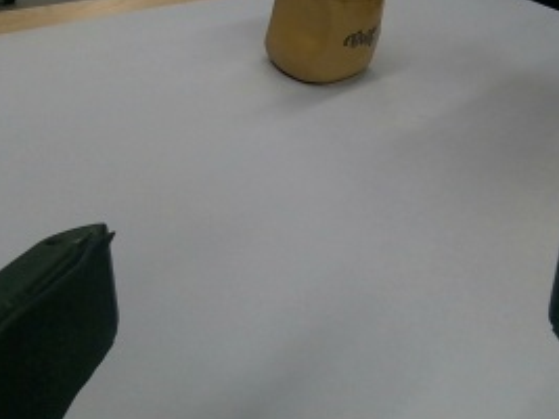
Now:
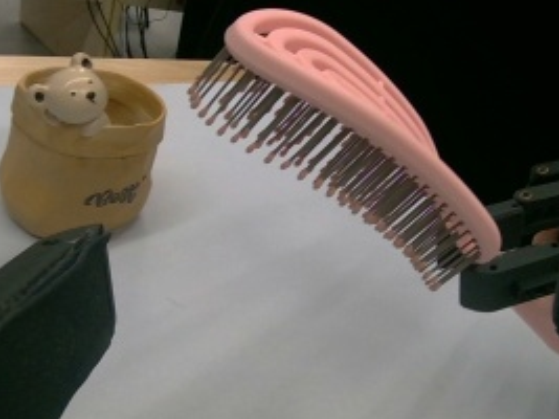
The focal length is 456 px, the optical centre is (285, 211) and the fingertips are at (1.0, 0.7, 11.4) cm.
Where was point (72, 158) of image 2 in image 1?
[338, 1]
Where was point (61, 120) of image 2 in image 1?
out of view
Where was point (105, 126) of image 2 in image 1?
out of view
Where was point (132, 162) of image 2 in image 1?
[374, 5]
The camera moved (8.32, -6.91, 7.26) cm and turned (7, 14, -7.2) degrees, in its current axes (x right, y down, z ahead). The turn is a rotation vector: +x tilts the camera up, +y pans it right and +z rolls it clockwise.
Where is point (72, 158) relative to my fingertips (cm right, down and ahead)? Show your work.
Same point in image 1: (338, 1)
Lens distortion: small
Without the rotation = (338, 1) rotated by (-7, -14, 7.2) degrees = (248, 67)
Shift in x = 248 - 72 = 176 px
Pixels from centre = 248 - 285 = -37 px
Depth = (focal length * move right - pixels from centre * move ahead) / shift = (456 * 8.32 - (-37) * 7.26) / 176 = (3793.92 - (-268.62)) / 176 = 4062.54 / 176 = 23.1 cm
Right of the camera = (x - centre x) * depth / focal length = (72 - 285) * 23.1 / 456 = -10.8 cm
Down from the camera = (y - centre y) * depth / focal length = (158 - 211) * 23.1 / 456 = -2.7 cm
From the fingertips = (right, down, depth) - fingertips = (-10.8, -2.7, 23.1) - (1.0, 0.7, 11.4) = (-11.8, -3.4, 11.7) cm
Between the fingers? no
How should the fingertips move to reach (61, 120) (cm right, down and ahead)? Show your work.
Same point in image 1: out of view, so can't triangulate
Depth ~ 21.5 cm
Right of the camera = (x - centre x) * depth / focal length = (61 - 285) * 21.5 / 456 = -10.6 cm
Down from the camera = (y - centre y) * depth / focal length = (120 - 211) * 21.5 / 456 = -4.3 cm
From the fingertips = (right, down, depth) - fingertips = (-10.6, -4.3, 21.5) - (1.0, 0.7, 11.4) = (-11.6, -5.0, 10.1) cm
Between the fingers? no
